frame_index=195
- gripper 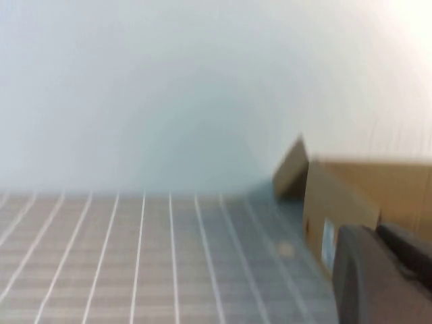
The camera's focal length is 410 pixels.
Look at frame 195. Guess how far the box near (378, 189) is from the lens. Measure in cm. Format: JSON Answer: {"result_cm": 61.8}
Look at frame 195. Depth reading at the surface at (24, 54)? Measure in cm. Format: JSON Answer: {"result_cm": 63.4}
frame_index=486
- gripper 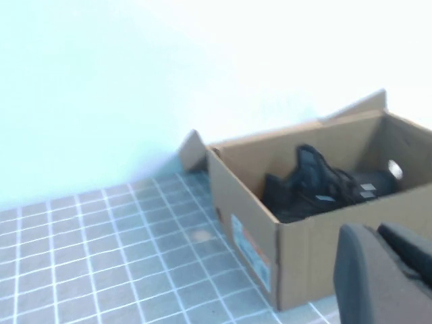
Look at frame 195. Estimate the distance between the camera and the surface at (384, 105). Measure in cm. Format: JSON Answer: {"result_cm": 76.5}
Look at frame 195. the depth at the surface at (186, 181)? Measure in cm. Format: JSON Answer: {"result_cm": 76.4}
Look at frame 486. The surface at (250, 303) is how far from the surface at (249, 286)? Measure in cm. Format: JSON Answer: {"result_cm": 2.9}
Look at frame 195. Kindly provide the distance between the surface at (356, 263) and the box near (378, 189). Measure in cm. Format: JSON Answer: {"result_cm": 56.8}
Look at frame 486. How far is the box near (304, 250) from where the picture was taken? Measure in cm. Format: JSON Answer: {"result_cm": 45.5}
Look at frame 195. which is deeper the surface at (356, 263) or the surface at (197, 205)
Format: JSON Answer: {"result": "surface at (197, 205)"}
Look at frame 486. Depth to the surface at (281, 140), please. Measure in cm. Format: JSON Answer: {"result_cm": 62.9}
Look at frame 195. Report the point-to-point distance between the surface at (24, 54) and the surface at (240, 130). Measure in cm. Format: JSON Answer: {"result_cm": 37.1}
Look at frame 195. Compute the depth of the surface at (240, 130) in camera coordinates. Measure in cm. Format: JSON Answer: {"result_cm": 74.3}
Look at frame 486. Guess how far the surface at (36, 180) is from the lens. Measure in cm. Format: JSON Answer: {"result_cm": 70.0}
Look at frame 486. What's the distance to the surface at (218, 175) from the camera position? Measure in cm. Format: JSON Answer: {"result_cm": 57.7}
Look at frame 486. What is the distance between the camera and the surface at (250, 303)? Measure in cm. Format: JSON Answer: {"result_cm": 50.1}
